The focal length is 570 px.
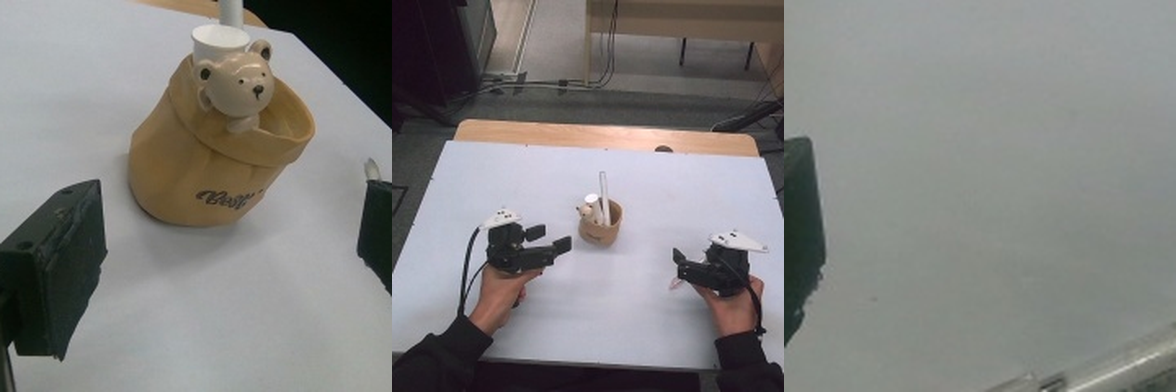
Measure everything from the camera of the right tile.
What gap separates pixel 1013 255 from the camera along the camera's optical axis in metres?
0.153

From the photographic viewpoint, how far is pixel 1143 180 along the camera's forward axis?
162 mm

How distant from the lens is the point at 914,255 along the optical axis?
15.5 centimetres

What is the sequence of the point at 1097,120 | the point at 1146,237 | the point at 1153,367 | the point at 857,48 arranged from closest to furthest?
the point at 1153,367 → the point at 1146,237 → the point at 1097,120 → the point at 857,48

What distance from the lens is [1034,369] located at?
0.137 m

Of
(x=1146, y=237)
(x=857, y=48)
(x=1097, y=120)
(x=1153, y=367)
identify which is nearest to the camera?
(x=1153, y=367)

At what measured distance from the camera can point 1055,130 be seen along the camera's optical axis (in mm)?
173

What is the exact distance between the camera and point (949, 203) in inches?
6.41

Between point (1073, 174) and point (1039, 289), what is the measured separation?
0.121ft

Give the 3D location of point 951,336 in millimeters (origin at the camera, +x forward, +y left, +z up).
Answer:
(143, 7, -35)

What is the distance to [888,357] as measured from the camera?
0.465ft

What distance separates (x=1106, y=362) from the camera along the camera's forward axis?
5.29 inches

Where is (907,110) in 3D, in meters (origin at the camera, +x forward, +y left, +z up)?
(0.182, 0.023, 0.028)

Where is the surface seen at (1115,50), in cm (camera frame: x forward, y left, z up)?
(18.8, -4.6, 5.0)

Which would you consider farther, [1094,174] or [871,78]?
[871,78]

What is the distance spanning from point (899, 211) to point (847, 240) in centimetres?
1.6

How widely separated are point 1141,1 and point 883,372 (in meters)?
0.153

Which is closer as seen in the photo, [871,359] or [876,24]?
[871,359]

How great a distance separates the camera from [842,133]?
0.179m

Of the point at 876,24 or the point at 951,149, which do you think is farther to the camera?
the point at 876,24

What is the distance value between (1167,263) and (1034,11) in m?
0.104

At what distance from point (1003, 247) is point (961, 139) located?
3.9 cm

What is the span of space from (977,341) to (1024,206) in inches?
1.59
